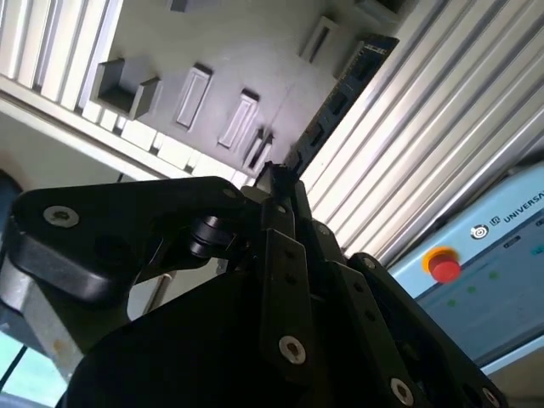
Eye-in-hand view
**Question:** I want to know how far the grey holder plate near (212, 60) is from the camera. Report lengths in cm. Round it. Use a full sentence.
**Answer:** The grey holder plate near (212, 60) is at a depth of 29 centimetres.

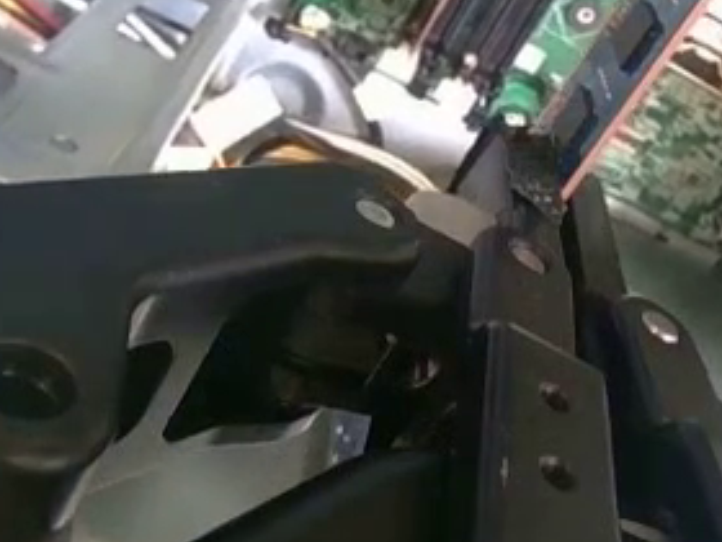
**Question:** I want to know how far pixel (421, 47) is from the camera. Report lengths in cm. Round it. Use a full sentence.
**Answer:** Pixel (421, 47) is at a depth of 30 centimetres.

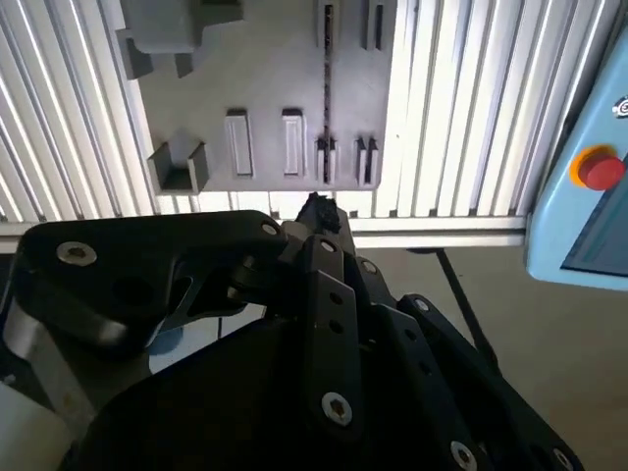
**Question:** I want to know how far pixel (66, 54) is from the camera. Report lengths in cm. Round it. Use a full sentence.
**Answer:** Pixel (66, 54) is at a depth of 31 centimetres.

